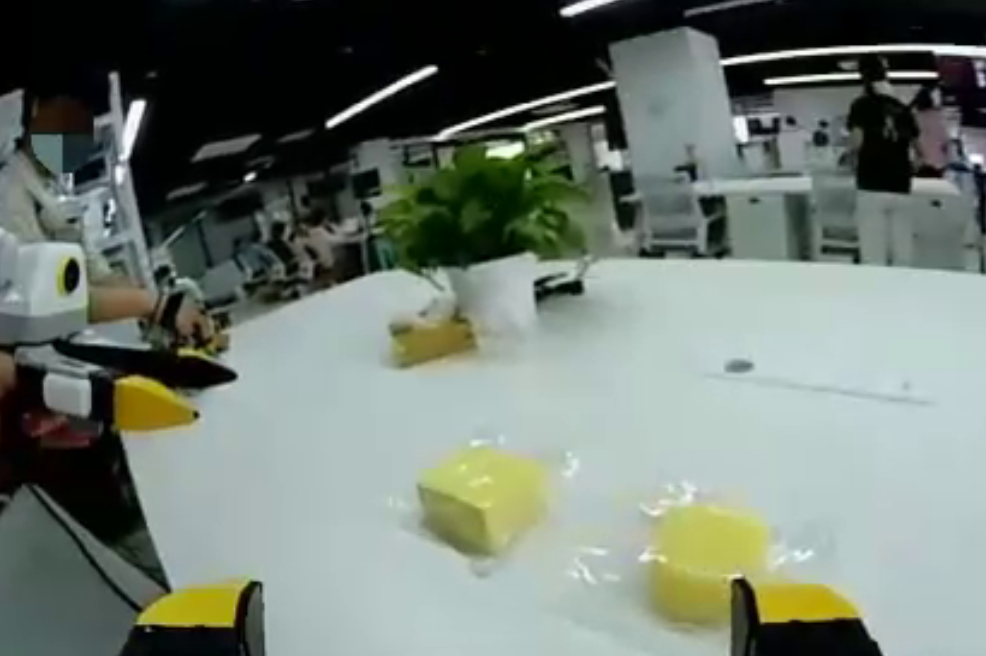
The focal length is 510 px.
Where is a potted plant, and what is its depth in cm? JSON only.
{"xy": [489, 215], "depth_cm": 77.6}
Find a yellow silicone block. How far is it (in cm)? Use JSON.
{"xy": [484, 493], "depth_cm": 36.6}
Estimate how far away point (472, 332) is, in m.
0.82
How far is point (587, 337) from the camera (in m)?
0.77
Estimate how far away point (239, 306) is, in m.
5.03
